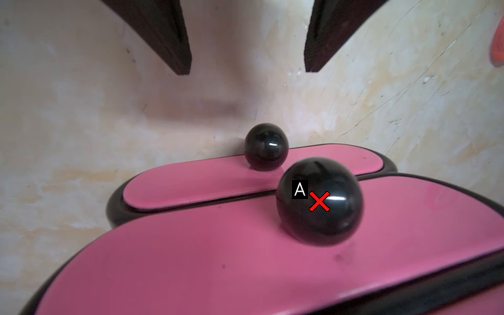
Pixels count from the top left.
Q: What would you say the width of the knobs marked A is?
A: That'd be about 3.0 centimetres.
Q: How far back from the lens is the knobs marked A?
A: It's about 6.2 centimetres away.
